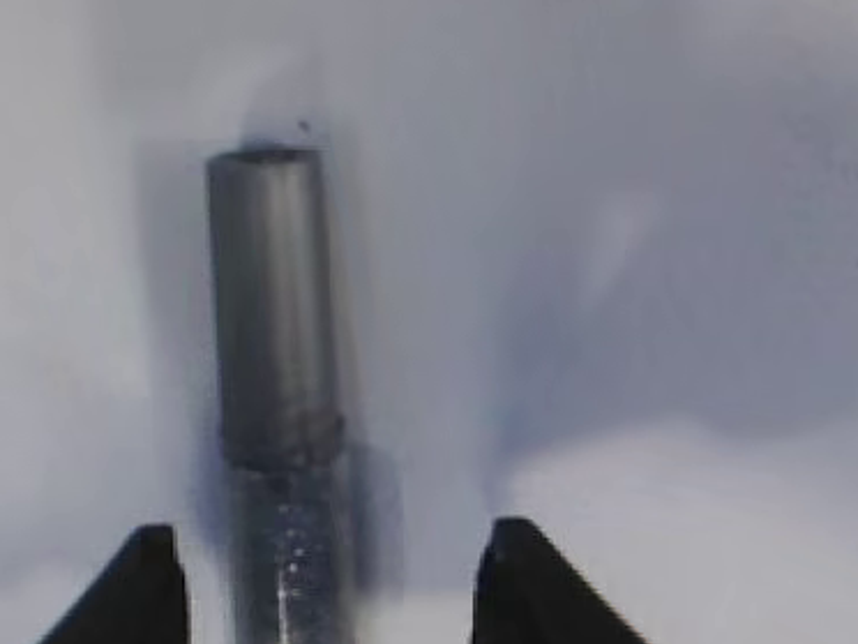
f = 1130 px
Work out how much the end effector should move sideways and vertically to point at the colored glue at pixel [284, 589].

0.4 cm left and 0.7 cm down, then it's aligned.

